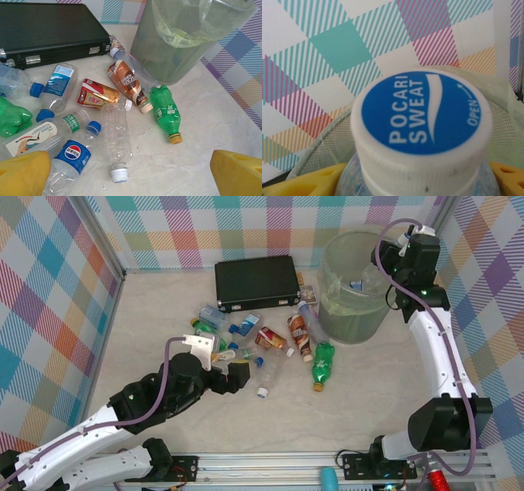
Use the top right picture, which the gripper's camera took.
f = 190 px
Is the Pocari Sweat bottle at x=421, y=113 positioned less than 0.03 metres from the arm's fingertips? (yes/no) no
